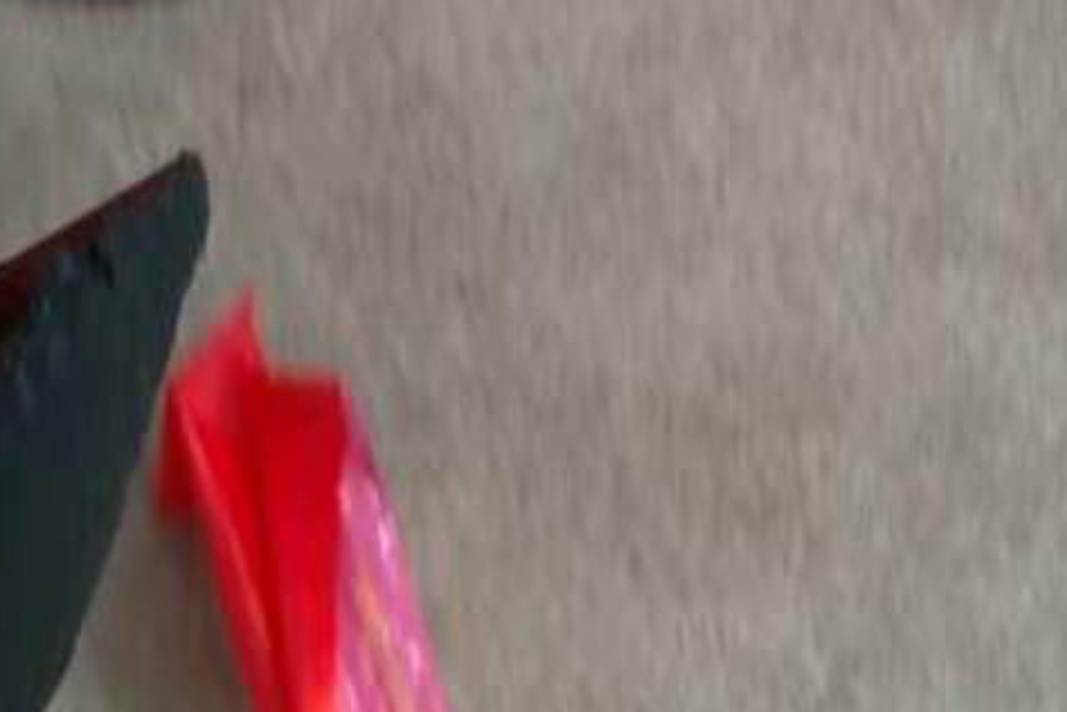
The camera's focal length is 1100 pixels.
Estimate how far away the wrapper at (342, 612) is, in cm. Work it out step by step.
Physical size ≈ 4.7 cm
Edges: (237, 650), (415, 586)
Size in the image = √((415 - 237)² + (650 - 586)²) = 189 px
Distance = focal length · physical size / size in the image = 1100 · 4.7 / 189 = 27.4 cm
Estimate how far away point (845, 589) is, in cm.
38.6
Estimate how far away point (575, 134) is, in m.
0.403
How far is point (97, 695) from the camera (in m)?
0.285
